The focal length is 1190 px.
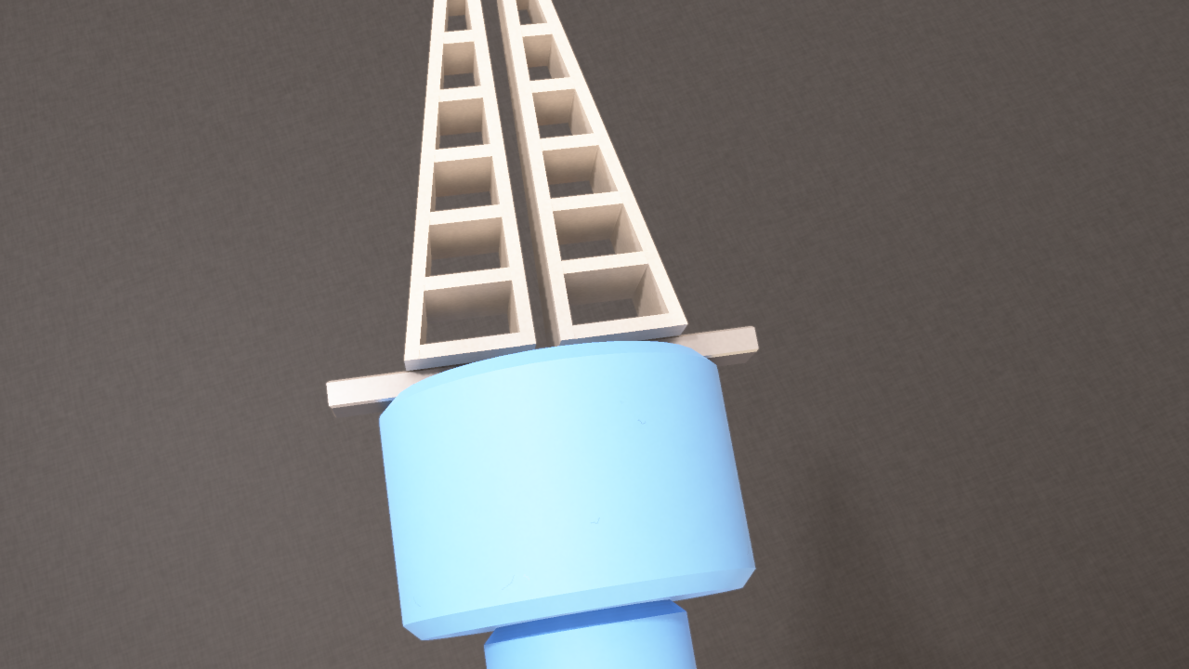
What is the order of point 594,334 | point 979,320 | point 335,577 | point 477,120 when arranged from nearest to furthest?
point 594,334
point 477,120
point 335,577
point 979,320

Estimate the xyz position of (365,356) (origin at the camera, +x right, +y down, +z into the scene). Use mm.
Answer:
(-228, 22, 1189)

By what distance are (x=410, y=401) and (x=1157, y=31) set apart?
4.382ft

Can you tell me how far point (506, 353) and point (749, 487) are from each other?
2.950ft

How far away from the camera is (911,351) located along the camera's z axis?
1.184 m

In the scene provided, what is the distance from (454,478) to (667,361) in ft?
0.157

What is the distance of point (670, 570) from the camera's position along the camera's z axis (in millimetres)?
223

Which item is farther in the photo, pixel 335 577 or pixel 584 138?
pixel 335 577

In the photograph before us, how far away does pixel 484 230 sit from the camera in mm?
269

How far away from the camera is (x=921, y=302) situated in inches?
47.47

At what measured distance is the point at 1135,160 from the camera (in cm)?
127.0

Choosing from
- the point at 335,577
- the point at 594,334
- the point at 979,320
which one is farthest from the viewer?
the point at 979,320

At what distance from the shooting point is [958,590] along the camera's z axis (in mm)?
1088

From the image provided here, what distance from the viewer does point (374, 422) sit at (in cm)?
116.0

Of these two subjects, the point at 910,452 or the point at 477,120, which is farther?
the point at 910,452

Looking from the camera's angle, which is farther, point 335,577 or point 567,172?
point 335,577

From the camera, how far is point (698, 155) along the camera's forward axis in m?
1.279

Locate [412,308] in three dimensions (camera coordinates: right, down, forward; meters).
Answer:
(-0.039, -0.006, 0.253)

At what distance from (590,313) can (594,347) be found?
972 millimetres

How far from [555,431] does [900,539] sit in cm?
94.5

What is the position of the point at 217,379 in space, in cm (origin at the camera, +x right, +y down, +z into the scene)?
(-37.3, 4.5, 118.0)

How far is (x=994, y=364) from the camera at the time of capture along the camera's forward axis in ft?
3.862
